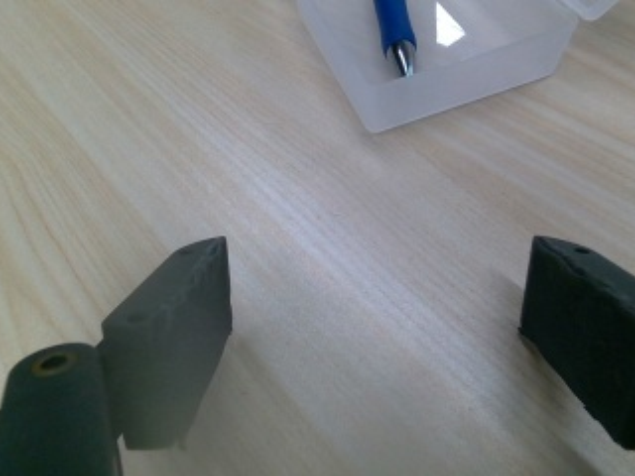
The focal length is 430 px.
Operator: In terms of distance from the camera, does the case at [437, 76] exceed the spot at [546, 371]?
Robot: yes
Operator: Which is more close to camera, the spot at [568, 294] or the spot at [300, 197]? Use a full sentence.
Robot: For the spot at [568, 294] versus the spot at [300, 197], closer to the camera is the spot at [568, 294].
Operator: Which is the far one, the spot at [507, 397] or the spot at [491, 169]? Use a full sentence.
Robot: Given the spot at [507, 397] and the spot at [491, 169], the farther one from the lens is the spot at [491, 169].
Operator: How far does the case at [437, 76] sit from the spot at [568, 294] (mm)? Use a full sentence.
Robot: The distance of the spot at [568, 294] from the case at [437, 76] is about 84 millimeters.
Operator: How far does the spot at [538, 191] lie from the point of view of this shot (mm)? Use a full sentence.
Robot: Looking through the camera, the spot at [538, 191] is about 120 millimeters away.
